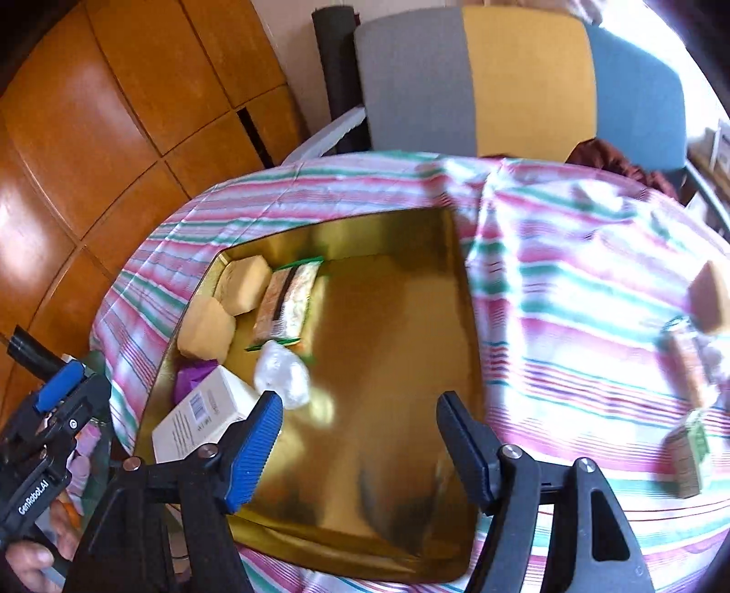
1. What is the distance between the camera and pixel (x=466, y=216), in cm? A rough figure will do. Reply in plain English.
The range from the camera to pixel (x=466, y=216) is 28 cm.
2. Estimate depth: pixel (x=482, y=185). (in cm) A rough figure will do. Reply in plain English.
The distance between the lens and pixel (x=482, y=185) is 30 cm.
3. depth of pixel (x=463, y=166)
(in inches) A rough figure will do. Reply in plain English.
The camera sees pixel (x=463, y=166) at a depth of 14 in.
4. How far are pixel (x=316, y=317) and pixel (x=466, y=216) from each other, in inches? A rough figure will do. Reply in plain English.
A string stretched from pixel (x=316, y=317) to pixel (x=466, y=216) would measure 8 in.
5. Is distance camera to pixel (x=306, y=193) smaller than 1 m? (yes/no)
Yes
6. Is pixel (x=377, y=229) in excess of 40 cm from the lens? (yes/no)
No
